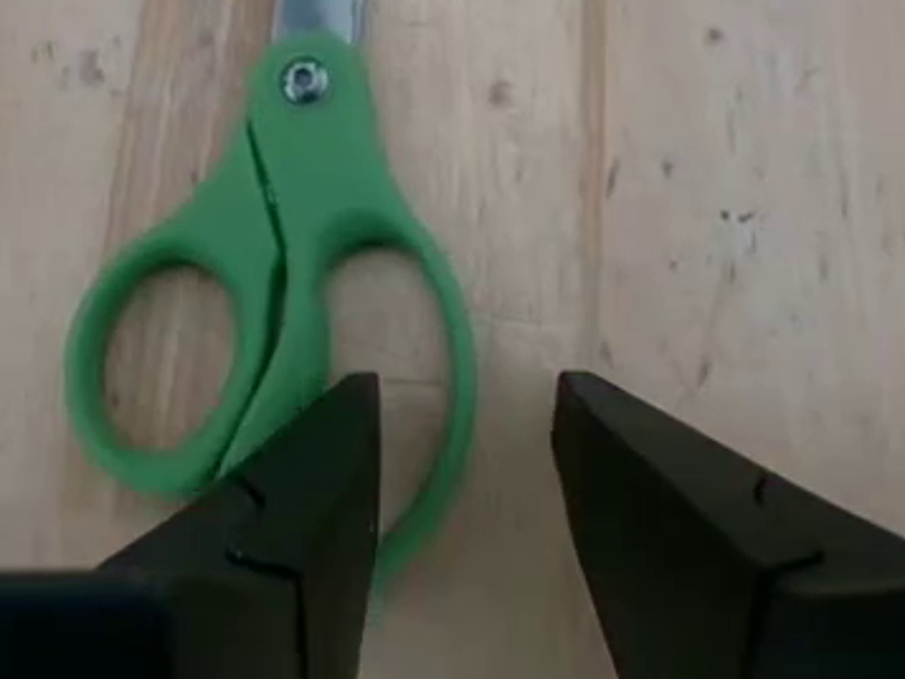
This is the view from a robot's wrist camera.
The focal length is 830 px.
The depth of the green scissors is 11.5 centimetres.
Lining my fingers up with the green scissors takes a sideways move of 2.3 centimetres to the left.
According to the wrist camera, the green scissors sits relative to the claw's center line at 2.3 centimetres up.
